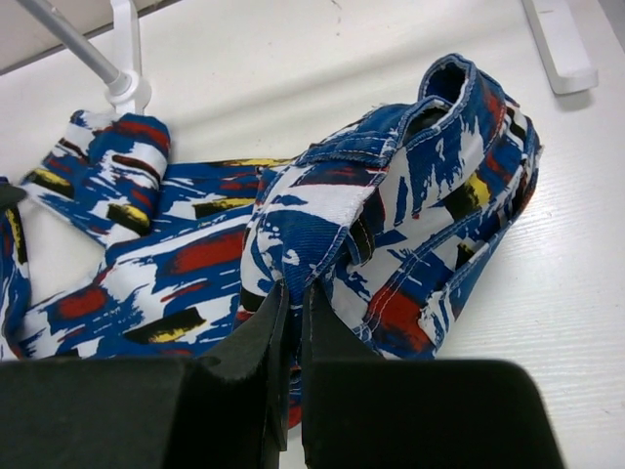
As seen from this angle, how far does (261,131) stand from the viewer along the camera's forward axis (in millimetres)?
460

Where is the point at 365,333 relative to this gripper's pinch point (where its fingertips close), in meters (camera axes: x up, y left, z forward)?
(-0.024, -0.028, 0.026)

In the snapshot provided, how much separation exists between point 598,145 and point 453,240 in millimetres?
247

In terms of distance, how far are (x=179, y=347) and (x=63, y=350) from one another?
0.548 ft

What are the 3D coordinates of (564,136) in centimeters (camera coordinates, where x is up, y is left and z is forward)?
(9.4, -23.4, 35.7)

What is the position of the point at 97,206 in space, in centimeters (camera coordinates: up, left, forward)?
(3.6, 25.8, 45.5)

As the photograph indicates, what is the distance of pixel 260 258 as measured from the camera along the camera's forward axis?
0.15 meters

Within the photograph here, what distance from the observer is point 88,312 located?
0.44 metres

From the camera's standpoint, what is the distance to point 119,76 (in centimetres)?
50.4

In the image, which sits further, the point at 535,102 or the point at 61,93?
the point at 61,93

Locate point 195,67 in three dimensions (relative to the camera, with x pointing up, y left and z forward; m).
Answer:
(0.231, 0.162, 0.524)

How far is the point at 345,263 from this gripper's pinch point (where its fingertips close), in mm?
21

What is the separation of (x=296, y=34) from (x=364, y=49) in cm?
9.8

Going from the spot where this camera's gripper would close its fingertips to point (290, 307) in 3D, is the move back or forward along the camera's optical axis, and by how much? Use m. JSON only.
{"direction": "back", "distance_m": 0.034}

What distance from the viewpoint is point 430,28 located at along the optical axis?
43.3cm

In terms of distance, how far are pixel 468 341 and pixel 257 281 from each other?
0.822 ft

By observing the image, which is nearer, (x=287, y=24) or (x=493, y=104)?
(x=493, y=104)

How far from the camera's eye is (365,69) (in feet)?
1.45

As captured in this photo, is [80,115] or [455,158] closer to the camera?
[455,158]

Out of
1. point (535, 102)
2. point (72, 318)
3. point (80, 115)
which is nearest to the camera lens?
point (535, 102)

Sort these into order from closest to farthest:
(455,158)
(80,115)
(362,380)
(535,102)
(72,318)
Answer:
(362,380)
(455,158)
(535,102)
(72,318)
(80,115)

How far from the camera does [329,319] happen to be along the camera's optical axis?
10.1 centimetres

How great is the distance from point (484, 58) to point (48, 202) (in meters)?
0.55

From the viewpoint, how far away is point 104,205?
45.1 cm

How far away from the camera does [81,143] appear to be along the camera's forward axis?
1.674 ft

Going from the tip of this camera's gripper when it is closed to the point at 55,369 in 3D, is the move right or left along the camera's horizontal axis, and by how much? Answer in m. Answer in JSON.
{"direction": "left", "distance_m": 0.018}

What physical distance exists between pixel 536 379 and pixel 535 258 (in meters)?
0.10
